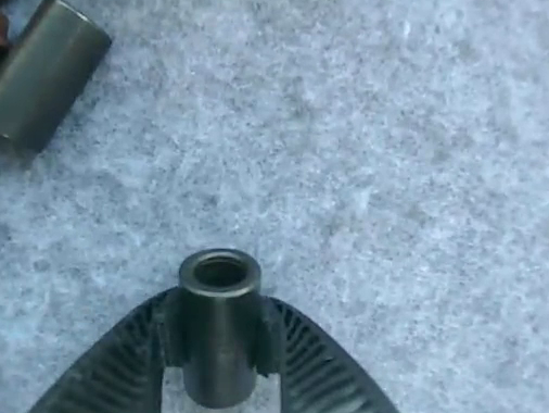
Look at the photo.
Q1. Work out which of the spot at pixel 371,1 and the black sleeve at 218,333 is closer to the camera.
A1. The black sleeve at 218,333 is in front.

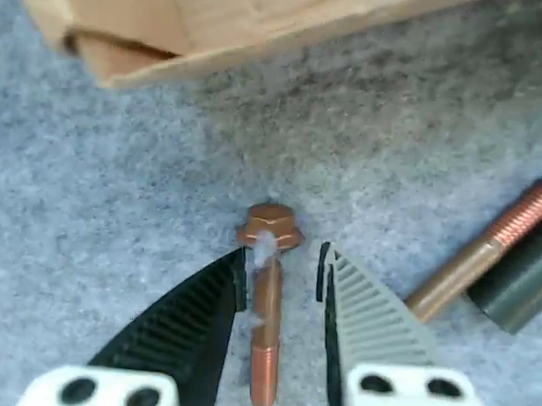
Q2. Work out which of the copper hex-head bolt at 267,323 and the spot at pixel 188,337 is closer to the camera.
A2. The spot at pixel 188,337 is in front.

